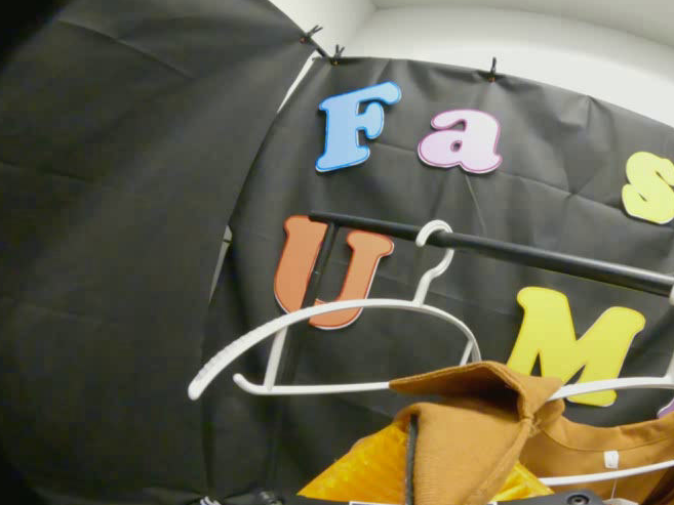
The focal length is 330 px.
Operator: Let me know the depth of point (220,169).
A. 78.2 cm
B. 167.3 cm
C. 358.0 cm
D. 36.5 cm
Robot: A
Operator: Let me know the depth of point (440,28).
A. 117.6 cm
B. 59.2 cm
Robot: A
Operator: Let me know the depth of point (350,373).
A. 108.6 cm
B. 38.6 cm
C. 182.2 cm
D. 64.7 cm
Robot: D
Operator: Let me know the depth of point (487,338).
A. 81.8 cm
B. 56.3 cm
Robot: B
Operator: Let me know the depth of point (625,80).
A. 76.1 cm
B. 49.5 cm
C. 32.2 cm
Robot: A
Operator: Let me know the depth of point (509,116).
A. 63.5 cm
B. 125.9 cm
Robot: A
